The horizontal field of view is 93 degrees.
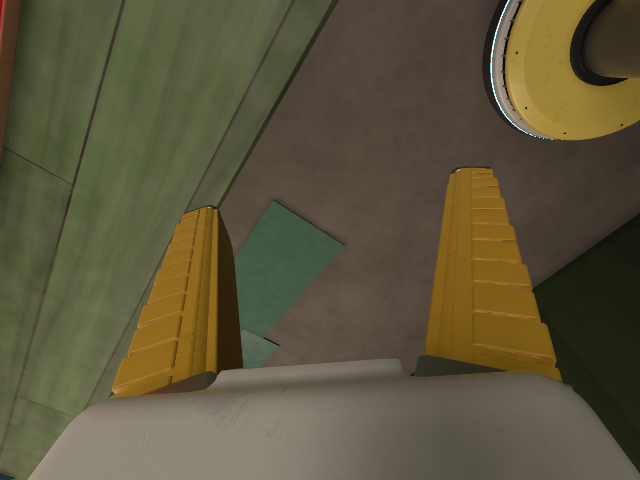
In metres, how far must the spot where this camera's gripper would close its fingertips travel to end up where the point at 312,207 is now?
1.026

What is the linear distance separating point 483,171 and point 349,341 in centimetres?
153.0

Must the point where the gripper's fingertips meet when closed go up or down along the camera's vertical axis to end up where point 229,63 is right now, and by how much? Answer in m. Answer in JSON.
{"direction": "up", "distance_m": 0.160}

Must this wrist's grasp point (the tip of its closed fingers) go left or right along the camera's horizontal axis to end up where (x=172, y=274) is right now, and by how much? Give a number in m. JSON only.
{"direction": "left", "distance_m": 0.059}

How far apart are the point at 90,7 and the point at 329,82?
0.776 meters

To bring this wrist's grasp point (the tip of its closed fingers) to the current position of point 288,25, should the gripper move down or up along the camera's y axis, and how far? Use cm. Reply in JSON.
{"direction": "up", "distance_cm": 18.4}

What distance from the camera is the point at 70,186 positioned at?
378 mm

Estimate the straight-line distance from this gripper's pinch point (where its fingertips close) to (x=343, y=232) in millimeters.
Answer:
1073

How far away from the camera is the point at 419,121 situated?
100.8 centimetres

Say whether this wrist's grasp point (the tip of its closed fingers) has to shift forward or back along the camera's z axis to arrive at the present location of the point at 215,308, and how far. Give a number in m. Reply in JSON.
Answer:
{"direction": "back", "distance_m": 0.077}

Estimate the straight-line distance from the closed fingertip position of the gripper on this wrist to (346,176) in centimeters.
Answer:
97.8

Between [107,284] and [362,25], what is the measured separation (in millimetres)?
929

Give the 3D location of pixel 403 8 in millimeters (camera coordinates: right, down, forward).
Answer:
(237, -658, 858)

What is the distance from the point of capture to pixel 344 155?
1.077m

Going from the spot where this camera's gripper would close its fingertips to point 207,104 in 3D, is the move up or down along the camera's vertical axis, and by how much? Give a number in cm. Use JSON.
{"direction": "up", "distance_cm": 12.8}

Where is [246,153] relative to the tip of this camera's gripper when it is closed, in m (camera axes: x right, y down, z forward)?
(-0.091, -0.083, 0.180)

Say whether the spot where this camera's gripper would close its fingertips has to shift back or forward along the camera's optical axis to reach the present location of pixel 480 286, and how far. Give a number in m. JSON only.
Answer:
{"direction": "back", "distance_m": 0.092}

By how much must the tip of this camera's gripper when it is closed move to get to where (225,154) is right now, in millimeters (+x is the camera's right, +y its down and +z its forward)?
(-116, -82, 181)

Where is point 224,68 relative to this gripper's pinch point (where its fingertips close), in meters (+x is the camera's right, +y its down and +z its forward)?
(-0.103, -0.156, 0.136)

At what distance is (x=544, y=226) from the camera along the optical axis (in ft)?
3.867
